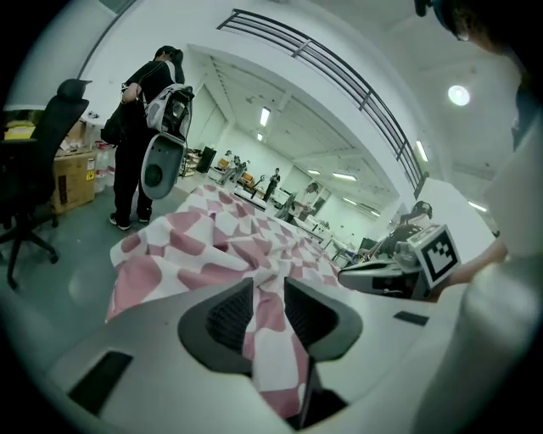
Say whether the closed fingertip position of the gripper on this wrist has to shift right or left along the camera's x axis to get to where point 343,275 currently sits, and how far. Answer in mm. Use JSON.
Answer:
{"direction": "right", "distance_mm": 111}

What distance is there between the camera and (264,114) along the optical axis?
2749 millimetres

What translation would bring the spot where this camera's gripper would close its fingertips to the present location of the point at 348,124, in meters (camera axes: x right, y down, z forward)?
(1.283, -1.568, 1.548)

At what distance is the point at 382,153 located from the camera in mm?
1881

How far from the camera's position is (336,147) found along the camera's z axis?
299.5 centimetres

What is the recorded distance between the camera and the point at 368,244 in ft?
6.601

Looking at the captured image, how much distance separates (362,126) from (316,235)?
7.193ft

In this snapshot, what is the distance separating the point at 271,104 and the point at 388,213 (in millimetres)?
4016

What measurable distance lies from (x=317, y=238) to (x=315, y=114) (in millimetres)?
2625

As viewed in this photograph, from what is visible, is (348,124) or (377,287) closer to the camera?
(377,287)

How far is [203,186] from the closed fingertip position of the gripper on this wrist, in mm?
565

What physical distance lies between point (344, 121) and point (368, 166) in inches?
69.69

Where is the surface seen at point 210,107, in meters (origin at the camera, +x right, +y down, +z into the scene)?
(-1.947, -3.568, 3.236)

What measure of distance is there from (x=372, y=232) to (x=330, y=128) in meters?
2.694

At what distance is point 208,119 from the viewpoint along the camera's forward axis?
3.585 m

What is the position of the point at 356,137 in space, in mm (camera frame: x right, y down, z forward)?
(1509, -1359, 1780)

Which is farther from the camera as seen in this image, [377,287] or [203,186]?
[203,186]

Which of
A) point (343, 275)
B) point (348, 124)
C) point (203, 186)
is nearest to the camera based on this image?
point (343, 275)

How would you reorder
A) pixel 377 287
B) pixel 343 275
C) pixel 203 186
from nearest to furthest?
pixel 377 287 < pixel 343 275 < pixel 203 186

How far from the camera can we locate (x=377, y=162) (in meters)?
1.993

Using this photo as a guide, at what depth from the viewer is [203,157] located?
14.793 ft

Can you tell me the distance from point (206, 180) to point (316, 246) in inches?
179.40

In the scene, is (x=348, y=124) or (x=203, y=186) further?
(x=348, y=124)

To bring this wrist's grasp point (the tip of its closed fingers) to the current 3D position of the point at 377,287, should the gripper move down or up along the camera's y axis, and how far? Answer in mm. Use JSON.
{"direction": "down", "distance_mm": 50}

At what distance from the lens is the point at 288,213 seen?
2.887 meters

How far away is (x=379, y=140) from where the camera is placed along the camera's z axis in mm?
1761

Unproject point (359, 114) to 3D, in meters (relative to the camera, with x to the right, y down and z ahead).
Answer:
(1.510, -1.724, 1.563)
